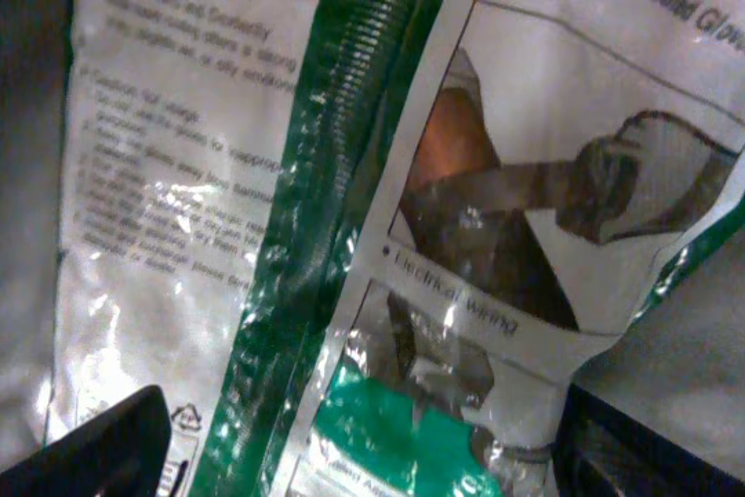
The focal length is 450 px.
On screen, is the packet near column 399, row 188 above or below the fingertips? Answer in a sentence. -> In the 2D image, the packet near column 399, row 188 is above the fingertips.
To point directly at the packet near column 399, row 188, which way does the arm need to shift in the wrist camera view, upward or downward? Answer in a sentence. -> In this camera frame, the fingers aim at the packet near column 399, row 188 once they move up.
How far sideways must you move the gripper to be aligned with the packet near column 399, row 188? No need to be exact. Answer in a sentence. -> I need to move sideways to line up with the packet near column 399, row 188, and the move is 7 mm right.
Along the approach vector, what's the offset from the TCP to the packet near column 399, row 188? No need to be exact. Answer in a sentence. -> In the gripper's forward direction, the gap from the tips to the packet near column 399, row 188 measures 6 mm.
